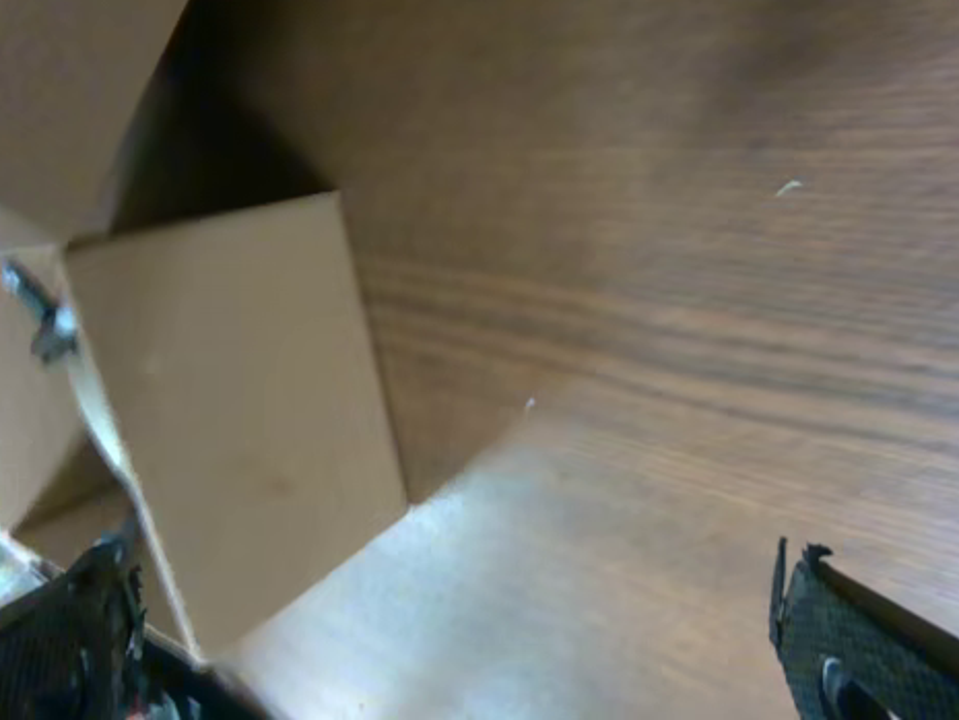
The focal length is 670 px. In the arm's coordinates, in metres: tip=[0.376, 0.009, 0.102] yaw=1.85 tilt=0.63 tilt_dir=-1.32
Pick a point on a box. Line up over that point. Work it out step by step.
Box: pixel (205, 428)
Where the gripper would land: (711, 341)
Gap right in the image ≈ -0.125 m
Gap up in the image ≈ -0.036 m
Image right, in the arm's axes = (cos(yaw), sin(yaw)) = (cos(1.85), sin(1.85)) = (-0.276, 0.961)
Image up, in the arm's axes = (-sin(yaw), cos(yaw)) = (-0.961, -0.276)
Move = gap right · image right + gap up · image up = -0.125 · (-0.276, 0.961) + (-0.036) · (-0.961, -0.276) = (0.069, -0.110) m
Target = tip + move = (0.376, 0.009) + (0.069, -0.110) = (0.445, -0.101) m
Distance to move = √(0.069² + (-0.110)²) = 0.130 m
Lined up already (within 0.02 m)? 0.130 ≥ 0.02, so no
